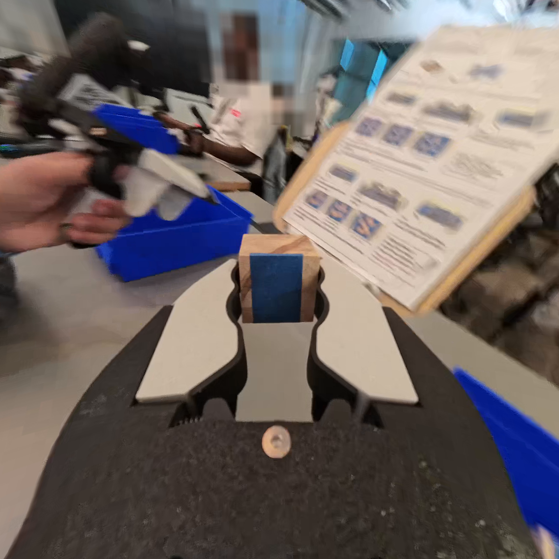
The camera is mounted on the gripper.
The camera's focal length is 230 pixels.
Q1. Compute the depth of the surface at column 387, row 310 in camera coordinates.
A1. Roughly 0.09 m.

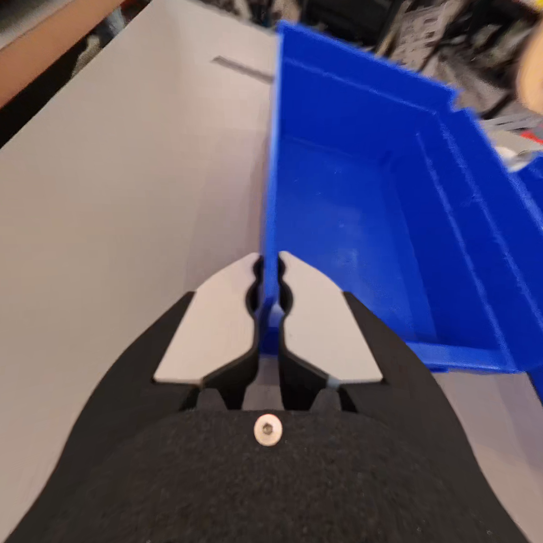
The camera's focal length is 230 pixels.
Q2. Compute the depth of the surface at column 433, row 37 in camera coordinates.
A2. Roughly 1.63 m.

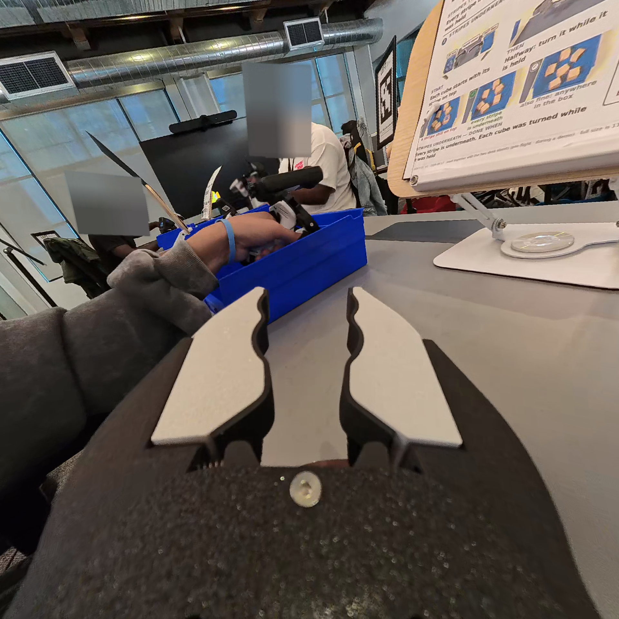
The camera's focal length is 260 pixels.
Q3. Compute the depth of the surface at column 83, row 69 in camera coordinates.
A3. Roughly 3.16 m.

